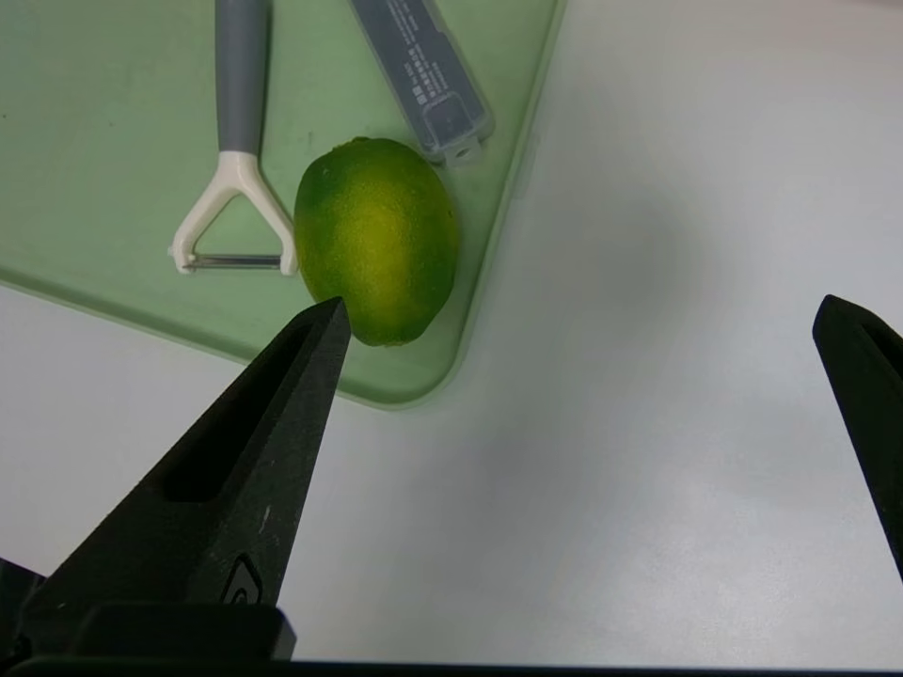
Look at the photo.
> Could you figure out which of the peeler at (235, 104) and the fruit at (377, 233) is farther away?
The peeler.
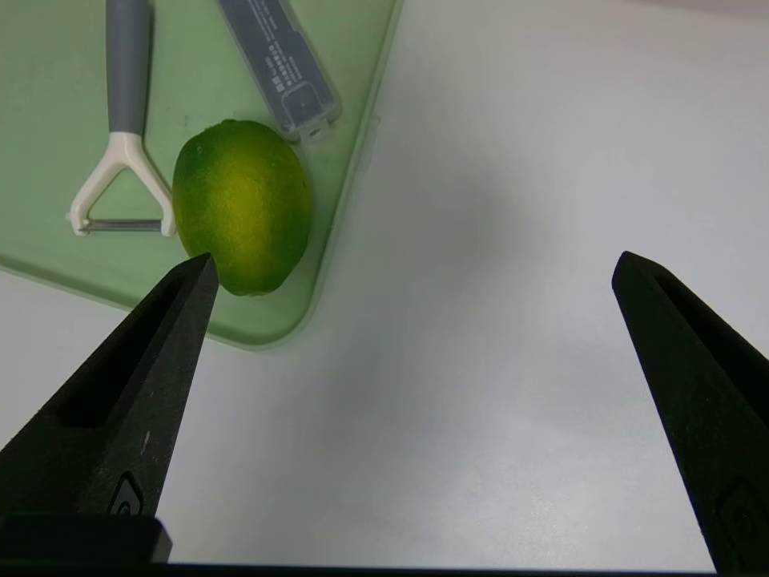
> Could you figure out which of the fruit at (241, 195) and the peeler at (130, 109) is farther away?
The peeler.
